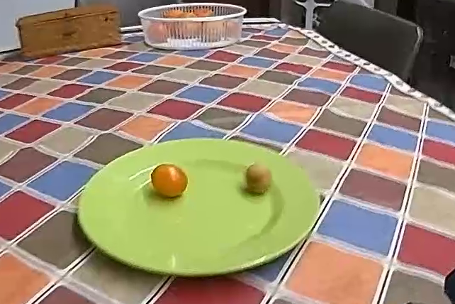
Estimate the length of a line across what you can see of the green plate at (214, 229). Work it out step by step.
True span: about 21.1 cm
Edge pixels: (79, 207), (318, 207)
Apparent span = 318 - 79 = 239 px
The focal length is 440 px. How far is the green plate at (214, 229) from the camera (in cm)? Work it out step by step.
Depth = focal length * true span / apparent span = 440 * 21.1 / 239 = 38.8 cm
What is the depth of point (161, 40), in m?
0.94
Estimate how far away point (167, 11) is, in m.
1.03
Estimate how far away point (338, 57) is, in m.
0.86
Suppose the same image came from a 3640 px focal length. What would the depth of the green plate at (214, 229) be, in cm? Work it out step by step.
Depth = focal length * true span / apparent span = 3640 * 21.1 / 239 = 321.4 cm
